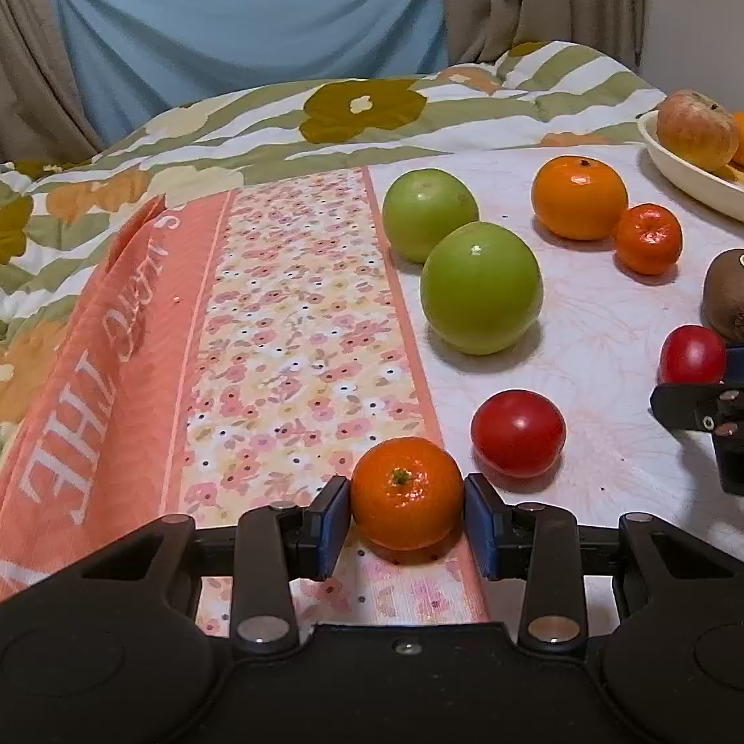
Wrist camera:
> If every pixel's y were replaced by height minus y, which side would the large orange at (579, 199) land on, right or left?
right
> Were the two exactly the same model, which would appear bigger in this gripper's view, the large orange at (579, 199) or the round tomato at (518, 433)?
the round tomato
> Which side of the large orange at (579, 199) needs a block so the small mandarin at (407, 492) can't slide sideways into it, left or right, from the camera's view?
left
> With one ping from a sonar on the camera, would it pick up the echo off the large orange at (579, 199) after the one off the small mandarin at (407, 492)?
yes
